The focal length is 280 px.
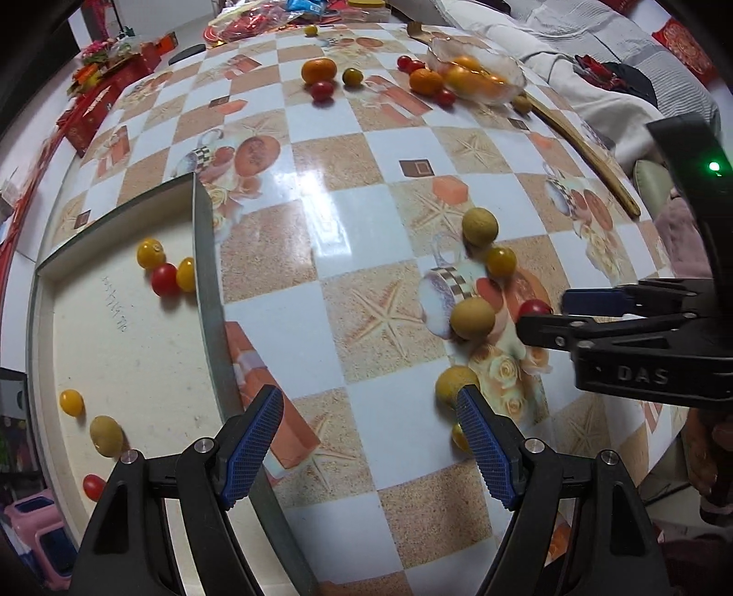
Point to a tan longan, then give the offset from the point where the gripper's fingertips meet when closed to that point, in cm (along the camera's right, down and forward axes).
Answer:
(451, 383), offset (4.4, 0.3, 1.3)

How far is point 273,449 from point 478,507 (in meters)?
0.13

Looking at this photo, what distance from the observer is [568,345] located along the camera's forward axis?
0.11 m

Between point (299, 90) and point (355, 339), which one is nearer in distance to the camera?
point (355, 339)

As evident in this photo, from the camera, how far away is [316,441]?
14.7cm

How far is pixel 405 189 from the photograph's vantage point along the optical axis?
0.20m

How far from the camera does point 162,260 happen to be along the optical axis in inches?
6.25

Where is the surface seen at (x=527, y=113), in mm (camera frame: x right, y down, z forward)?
(197, -249, 245)

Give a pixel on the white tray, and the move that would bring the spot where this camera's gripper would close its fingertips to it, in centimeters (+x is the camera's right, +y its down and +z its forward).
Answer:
(138, 367), offset (-15.5, 0.2, 1.0)

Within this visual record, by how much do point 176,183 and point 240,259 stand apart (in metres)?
0.08

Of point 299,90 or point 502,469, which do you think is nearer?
point 502,469

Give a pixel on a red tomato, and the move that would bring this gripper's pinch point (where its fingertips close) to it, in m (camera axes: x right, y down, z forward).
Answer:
(164, 278), offset (-0.129, -0.056, 0.013)

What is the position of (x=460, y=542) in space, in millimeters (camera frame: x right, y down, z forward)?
(59, 149, 132)

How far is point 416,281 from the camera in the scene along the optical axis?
17.7cm

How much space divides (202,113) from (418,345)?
32.9 centimetres

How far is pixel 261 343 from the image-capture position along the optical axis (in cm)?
15.9

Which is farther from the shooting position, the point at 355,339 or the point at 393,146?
the point at 393,146

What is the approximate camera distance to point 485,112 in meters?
0.24

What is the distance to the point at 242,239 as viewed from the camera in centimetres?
17.7

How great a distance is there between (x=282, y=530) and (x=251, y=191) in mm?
227
